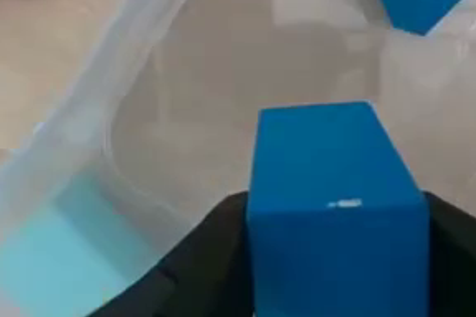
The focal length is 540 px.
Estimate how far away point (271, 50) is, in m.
0.17
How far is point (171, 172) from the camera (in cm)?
17.8
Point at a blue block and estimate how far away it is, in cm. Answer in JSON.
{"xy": [337, 203], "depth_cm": 8.3}
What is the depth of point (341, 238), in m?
0.08
